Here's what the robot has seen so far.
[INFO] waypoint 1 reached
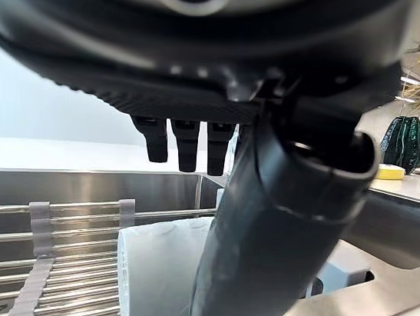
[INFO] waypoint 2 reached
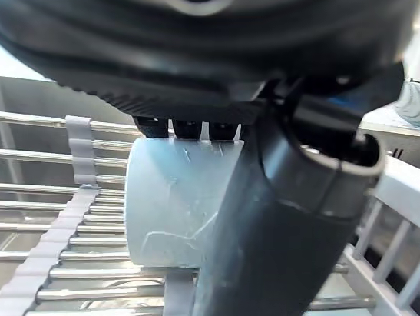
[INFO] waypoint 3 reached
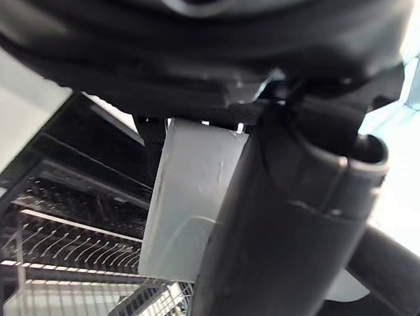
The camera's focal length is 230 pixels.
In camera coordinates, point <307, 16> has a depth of 4.1 cm.
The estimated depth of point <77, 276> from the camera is 48.8 cm.
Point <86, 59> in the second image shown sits 5.1 cm from the camera.
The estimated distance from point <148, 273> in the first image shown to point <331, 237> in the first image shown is 8.5 cm.
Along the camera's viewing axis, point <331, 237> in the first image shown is 5.9 cm out.
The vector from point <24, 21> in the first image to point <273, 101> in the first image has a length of 5.4 cm.
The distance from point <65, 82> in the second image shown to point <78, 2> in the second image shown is 2.2 cm.
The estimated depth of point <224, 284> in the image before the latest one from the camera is 6.6 cm.
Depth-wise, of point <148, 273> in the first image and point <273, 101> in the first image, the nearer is point <273, 101> in the first image.
